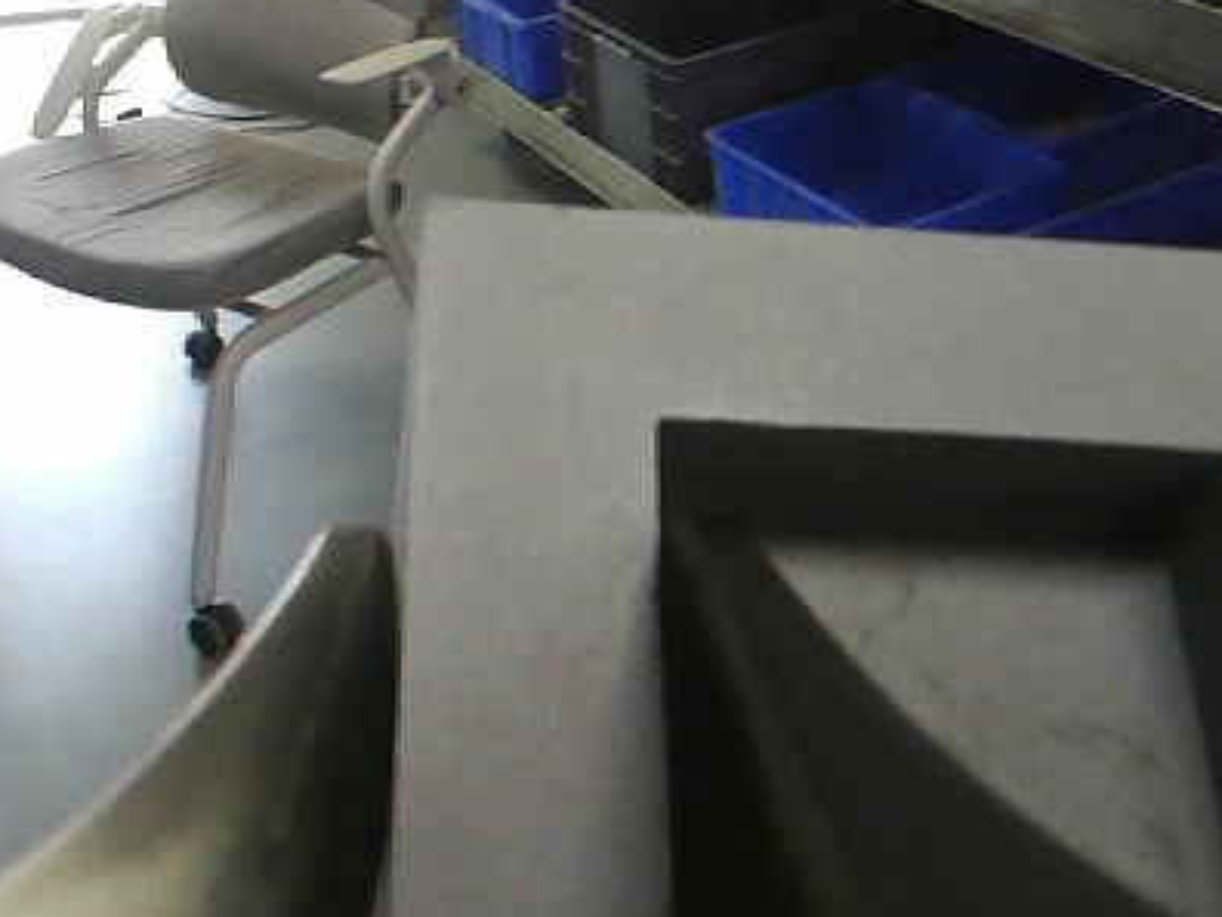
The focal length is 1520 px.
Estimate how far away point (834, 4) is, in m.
2.564
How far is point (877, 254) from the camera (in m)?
0.137
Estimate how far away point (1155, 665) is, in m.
0.131
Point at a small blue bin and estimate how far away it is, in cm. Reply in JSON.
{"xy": [874, 152], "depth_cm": 236.3}
